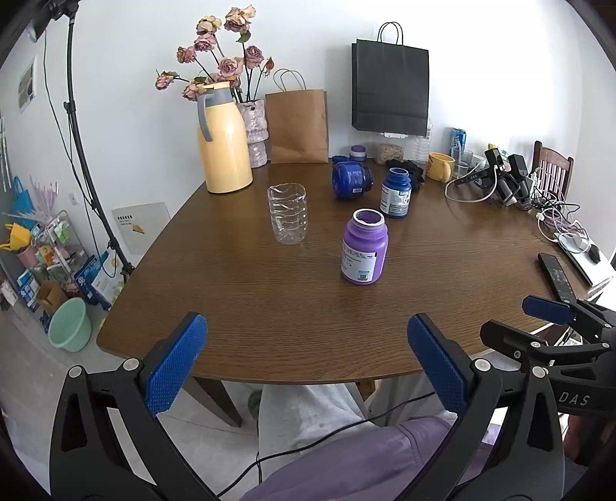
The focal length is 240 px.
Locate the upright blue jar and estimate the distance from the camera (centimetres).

(395,192), 43.6 cm

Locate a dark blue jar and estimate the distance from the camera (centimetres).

(350,180), 50.5 cm

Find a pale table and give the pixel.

No pale table in view, so I can't say.

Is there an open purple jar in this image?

Yes.

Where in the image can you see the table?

(270,331)

